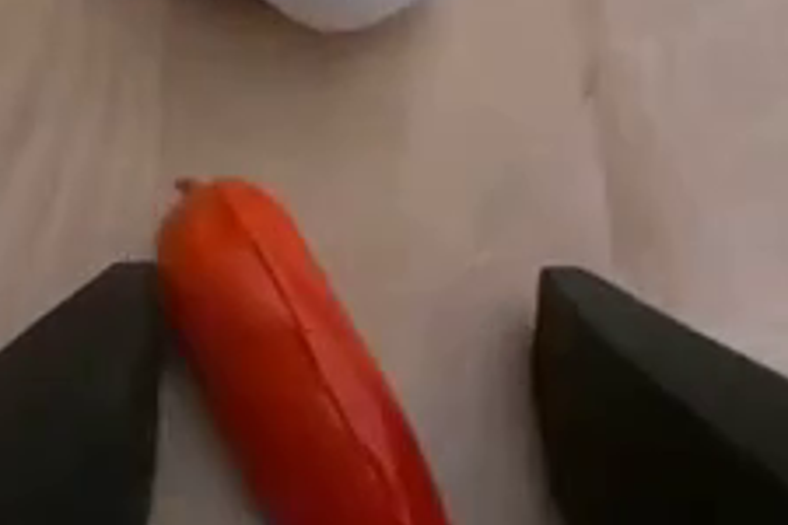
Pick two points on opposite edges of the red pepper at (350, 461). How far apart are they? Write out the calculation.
True size ≈ 1.2 cm
Edge pixels: (263, 506), (410, 432)
Size in the image = √((410 - 263)² + (506 - 432)²) = 165 px
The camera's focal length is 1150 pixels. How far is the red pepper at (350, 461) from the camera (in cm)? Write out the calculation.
Depth = focal length × true size / size in the image = 1150 × 1.2 / 165 = 8.4 cm
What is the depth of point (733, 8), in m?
0.101
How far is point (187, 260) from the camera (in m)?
0.084
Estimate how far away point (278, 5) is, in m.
0.099
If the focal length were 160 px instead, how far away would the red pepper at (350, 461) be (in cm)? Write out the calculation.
Depth = focal length × true size / size in the image = 160 × 1.2 / 165 = 1.2 cm
